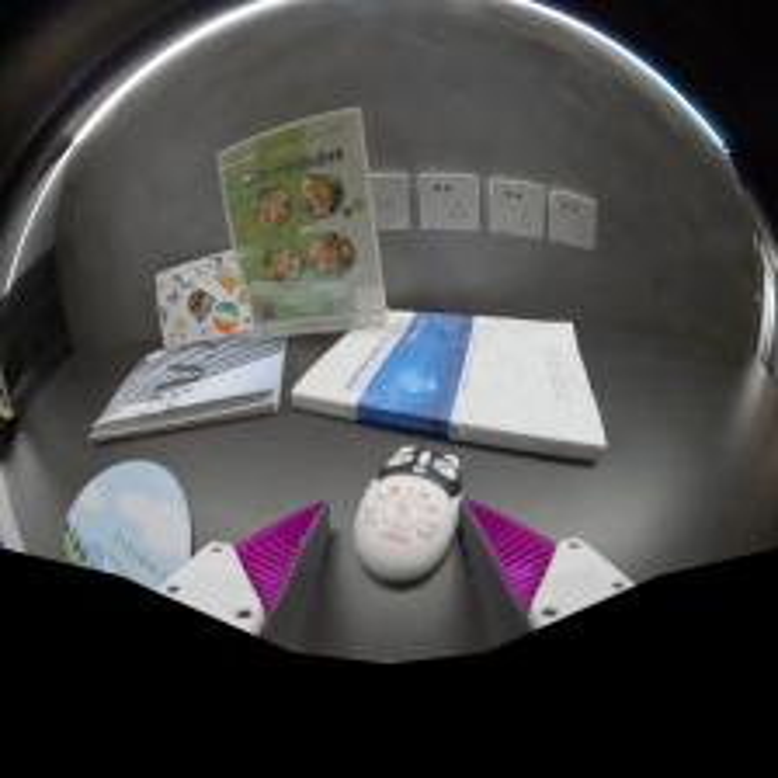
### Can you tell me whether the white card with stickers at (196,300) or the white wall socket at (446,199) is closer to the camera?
the white wall socket

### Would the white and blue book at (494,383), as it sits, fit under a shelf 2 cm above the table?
no

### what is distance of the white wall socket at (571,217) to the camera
35.2 cm

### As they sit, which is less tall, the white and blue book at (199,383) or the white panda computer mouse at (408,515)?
the white and blue book

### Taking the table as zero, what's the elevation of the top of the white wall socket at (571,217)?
22.6 cm

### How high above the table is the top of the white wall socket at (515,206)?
22.6 cm

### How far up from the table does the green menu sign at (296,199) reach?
29.9 cm

